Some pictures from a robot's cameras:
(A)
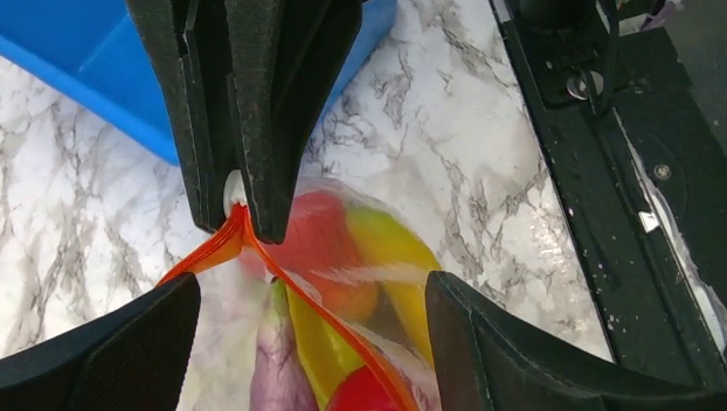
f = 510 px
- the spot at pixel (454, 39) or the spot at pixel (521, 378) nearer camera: The spot at pixel (521, 378).
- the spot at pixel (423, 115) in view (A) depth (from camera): 48 centimeters.
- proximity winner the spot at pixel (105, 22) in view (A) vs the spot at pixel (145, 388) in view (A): The spot at pixel (145, 388) in view (A).
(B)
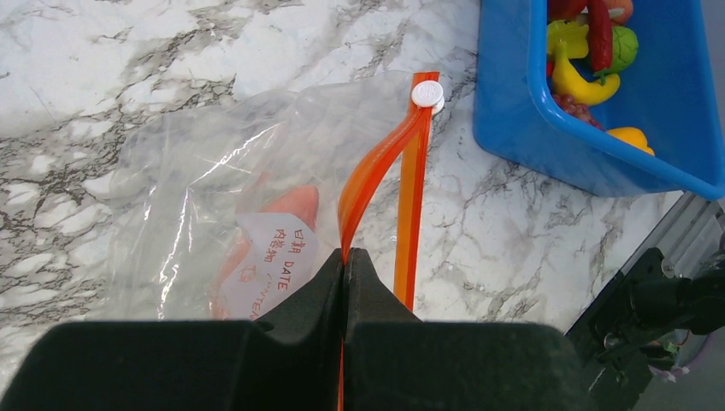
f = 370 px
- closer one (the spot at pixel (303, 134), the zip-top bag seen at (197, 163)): The zip-top bag seen at (197, 163).
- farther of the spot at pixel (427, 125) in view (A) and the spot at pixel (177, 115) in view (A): The spot at pixel (427, 125) in view (A).
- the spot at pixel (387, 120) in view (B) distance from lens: 40 centimeters.
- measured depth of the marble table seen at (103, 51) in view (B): 30 centimeters.
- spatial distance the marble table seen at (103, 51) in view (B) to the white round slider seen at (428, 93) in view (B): 29 centimeters.
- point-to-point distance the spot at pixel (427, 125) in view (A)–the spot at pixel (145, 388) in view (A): 40 centimeters.
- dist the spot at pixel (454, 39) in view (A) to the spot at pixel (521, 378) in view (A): 47 centimeters.
